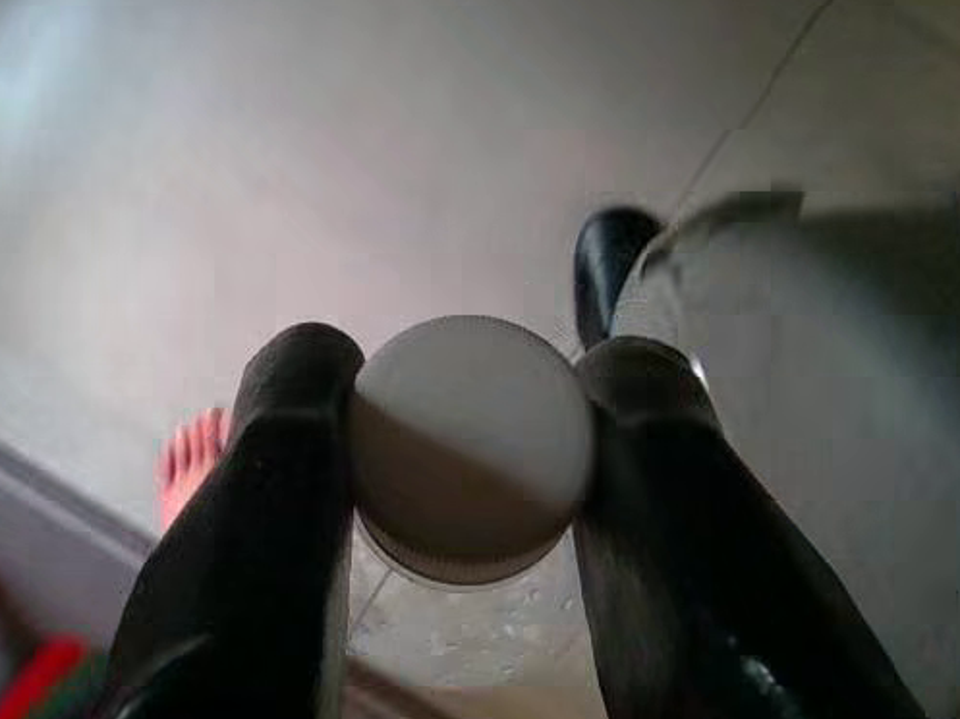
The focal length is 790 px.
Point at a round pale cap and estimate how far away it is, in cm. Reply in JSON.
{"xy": [472, 443], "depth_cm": 8.2}
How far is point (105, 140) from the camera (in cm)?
63.6
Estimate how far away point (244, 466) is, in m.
0.070
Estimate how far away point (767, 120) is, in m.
0.559
